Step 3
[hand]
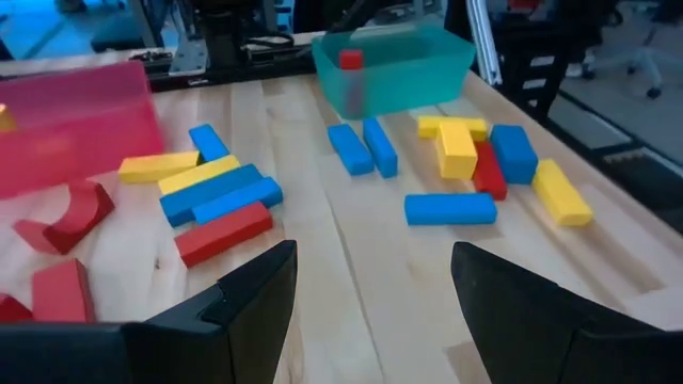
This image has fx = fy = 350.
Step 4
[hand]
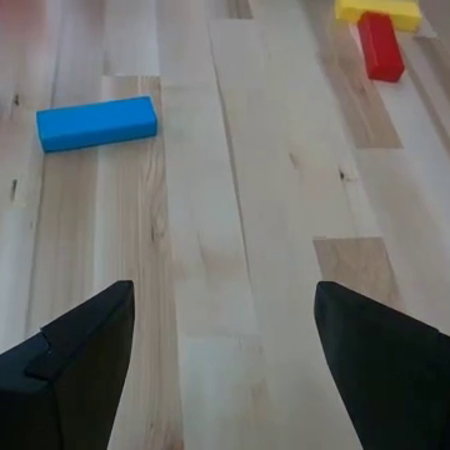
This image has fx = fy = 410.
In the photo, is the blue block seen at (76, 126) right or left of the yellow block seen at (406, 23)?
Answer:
left
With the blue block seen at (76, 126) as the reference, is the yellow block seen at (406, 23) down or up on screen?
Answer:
up
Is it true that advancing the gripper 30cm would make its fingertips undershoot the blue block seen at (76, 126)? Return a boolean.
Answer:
false
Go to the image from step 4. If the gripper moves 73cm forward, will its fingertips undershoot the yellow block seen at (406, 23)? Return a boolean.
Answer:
false
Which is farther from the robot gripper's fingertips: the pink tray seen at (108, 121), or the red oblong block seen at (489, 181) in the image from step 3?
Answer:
pink tray
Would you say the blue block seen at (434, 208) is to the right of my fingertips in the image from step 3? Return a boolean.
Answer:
true
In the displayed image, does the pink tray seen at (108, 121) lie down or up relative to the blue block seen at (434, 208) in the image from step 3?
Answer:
up
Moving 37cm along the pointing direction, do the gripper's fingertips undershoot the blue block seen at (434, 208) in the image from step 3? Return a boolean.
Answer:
false
